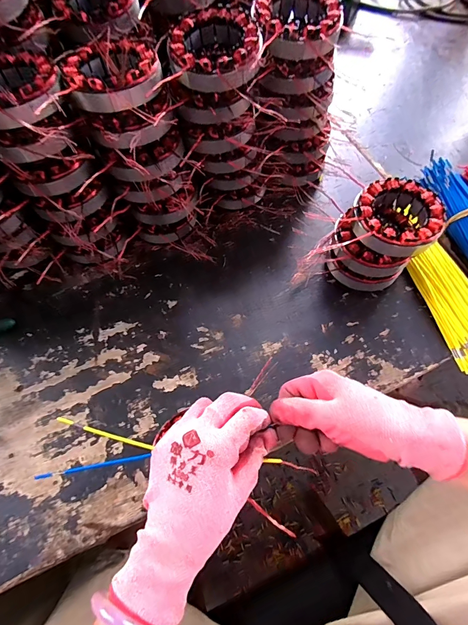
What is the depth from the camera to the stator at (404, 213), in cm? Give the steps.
Edges: (351, 221), (445, 221)
True size across the view ≈ 9.9 cm
Apparent size = 445 - 351 = 94 px
Focal length ≈ 330 px
Depth = focal length * true size / apparent size = 330 * 9.9 / 94 = 34.8 cm
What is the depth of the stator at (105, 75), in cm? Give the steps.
Edges: (62, 74), (162, 74)
True size across the view ≈ 9.3 cm
Apparent size = 162 - 62 = 100 px
Depth = focal length * true size / apparent size = 330 * 9.3 / 100 = 30.7 cm
